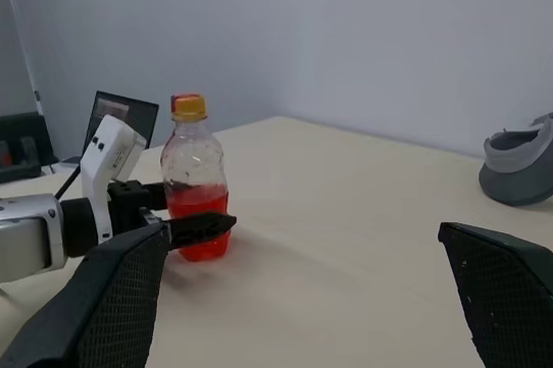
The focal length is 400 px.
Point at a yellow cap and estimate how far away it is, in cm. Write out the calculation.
Pixel: (187, 106)
Edges: (171, 108), (204, 108)
Span in the image = 204 - 171 = 33 px
Actual span ≈ 2.8 cm
Depth = focal length * actual span / span in the image = 400 * 2.8 / 33 = 33.9 cm
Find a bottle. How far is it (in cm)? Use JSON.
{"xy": [192, 156], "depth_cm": 35.3}
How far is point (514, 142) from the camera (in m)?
0.514
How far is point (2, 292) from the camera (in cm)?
35.5
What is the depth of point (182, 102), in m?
0.346
